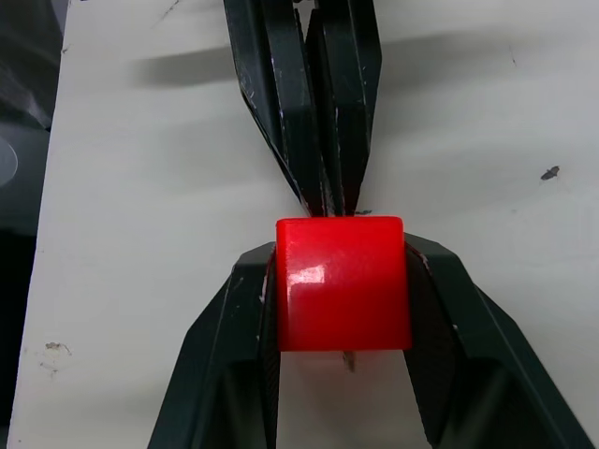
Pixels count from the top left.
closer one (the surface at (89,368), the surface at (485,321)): surface at (485,321)
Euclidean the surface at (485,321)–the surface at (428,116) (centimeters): 8.3
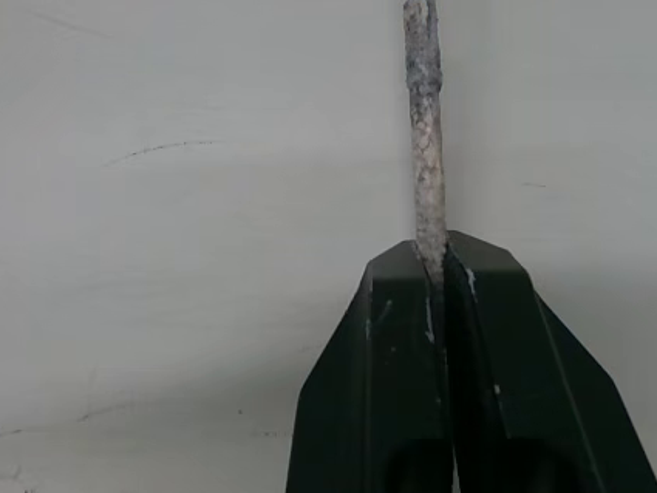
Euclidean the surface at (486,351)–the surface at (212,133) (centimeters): 6.2
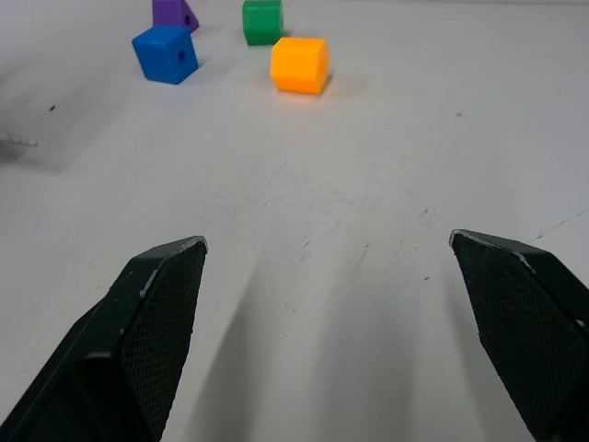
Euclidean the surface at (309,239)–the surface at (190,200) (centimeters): 6.4
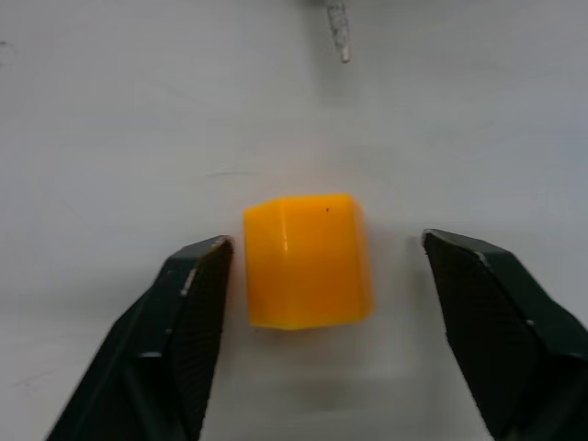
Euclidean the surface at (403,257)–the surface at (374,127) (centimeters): 4.2
